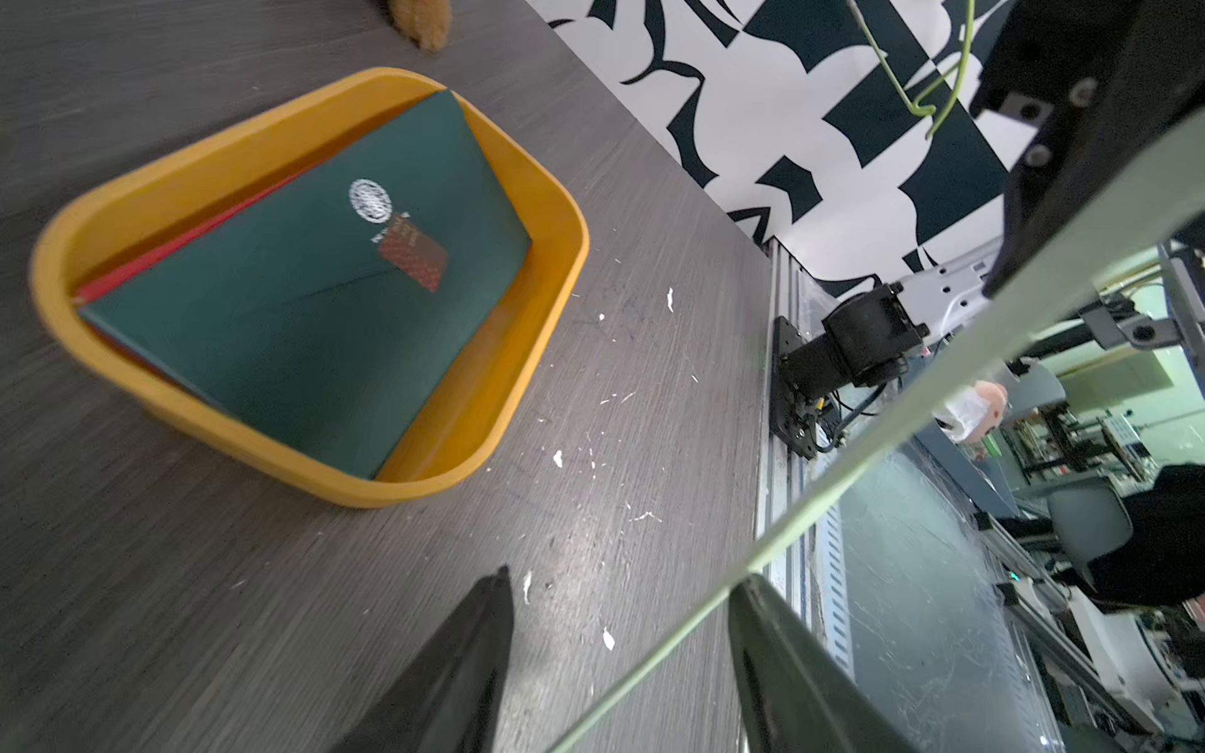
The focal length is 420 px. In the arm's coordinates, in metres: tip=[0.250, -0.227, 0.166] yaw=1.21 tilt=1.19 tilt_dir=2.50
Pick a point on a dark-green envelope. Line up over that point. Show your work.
Dark-green envelope: pixel (292, 314)
Going straight down, the gripper lands at: (426, 652)
Error right in the picture ≈ -0.096 m
Error up in the picture ≈ 0.104 m
Picture right, in the arm's axes = (cos(yaw), sin(yaw)) = (cos(1.21), sin(1.21)) = (0.353, 0.936)
Picture up, in the arm's axes = (-sin(yaw), cos(yaw)) = (-0.936, 0.353)
Move = error right × picture right + error up × picture up = -0.096 × (0.353, 0.936) + 0.104 × (-0.936, 0.353) = (-0.131, -0.053) m
Target = tip + move = (0.250, -0.227) + (-0.131, -0.053) = (0.119, -0.280) m
Length of the move = √((-0.131)² + (-0.053)²) = 0.141 m
Lined up already (within 0.02 m)? 0.141 ≥ 0.02, so no
